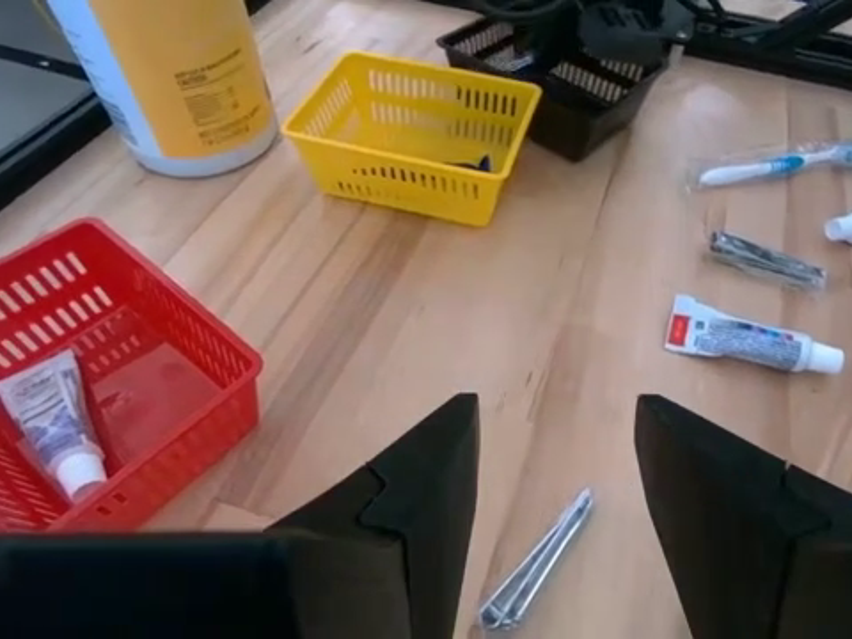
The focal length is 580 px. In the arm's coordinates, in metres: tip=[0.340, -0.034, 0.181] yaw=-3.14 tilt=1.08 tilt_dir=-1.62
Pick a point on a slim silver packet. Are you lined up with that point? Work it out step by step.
Slim silver packet: pixel (538, 560)
Where the gripper would land if lowered straight down: below the picture
Error right in the picture ≈ 0.019 m
Error up in the picture ≈ 0.035 m
Picture right, in the arm's axes = (cos(yaw), sin(yaw)) = (cos(-3.14), sin(-3.14)) = (-1.000, -0.002)
Picture up, in the arm's axes = (-sin(yaw), cos(yaw)) = (0.002, -1.000)
Move = error right × picture right + error up × picture up = 0.019 × (-1.000, -0.002) + 0.035 × (0.002, -1.000) = (-0.019, -0.035) m
New position = tip + move = (0.340, -0.034) + (-0.019, -0.035) = (0.321, -0.069) m
Length of the move = √((-0.019)² + (-0.035)²) = 0.040 m
Lined up (within 0.02 m)? 0.040 ≥ 0.02, so no
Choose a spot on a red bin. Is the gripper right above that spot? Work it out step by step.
Red bin: pixel (151, 357)
Where the gripper would land if lowered straight down: below the picture
Error right in the picture ≈ -0.195 m
Error up in the picture ≈ 0.138 m
Picture right, in the arm's axes = (cos(yaw), sin(yaw)) = (cos(-3.14), sin(-3.14)) = (-1.000, -0.002)
Picture up, in the arm's axes = (-sin(yaw), cos(yaw)) = (0.002, -1.000)
Move = error right × picture right + error up × picture up = -0.195 × (-1.000, -0.002) + 0.138 × (0.002, -1.000) = (0.195, -0.138) m
New position = tip + move = (0.340, -0.034) + (0.195, -0.138) = (0.535, -0.172) m
Length of the move = √(0.195² + (-0.138)²) = 0.239 m
Lined up (within 0.02 m)? 0.239 ≥ 0.02, so no
